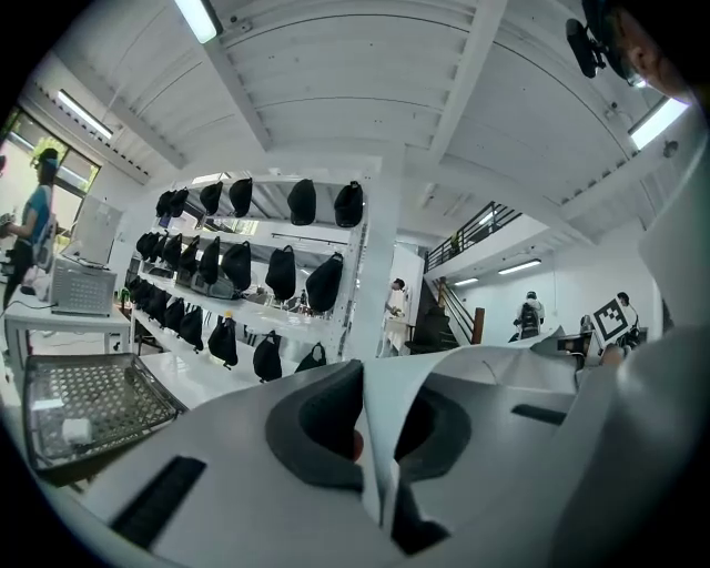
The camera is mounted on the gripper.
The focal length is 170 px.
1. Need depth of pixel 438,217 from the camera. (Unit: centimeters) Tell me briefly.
The camera sees pixel 438,217 at a depth of 706.8cm.
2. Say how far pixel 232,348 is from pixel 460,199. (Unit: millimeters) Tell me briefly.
As the crow flies, pixel 232,348 to pixel 460,199 is 7977mm.
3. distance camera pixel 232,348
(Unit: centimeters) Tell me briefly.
Pixel 232,348 has a depth from the camera of 69.0cm.
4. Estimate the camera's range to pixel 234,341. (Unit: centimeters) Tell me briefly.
Pixel 234,341 has a depth from the camera of 71.1cm.
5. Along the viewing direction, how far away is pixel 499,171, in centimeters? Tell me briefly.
Pixel 499,171 has a depth from the camera of 133.2cm.
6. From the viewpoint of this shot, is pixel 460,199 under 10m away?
Yes
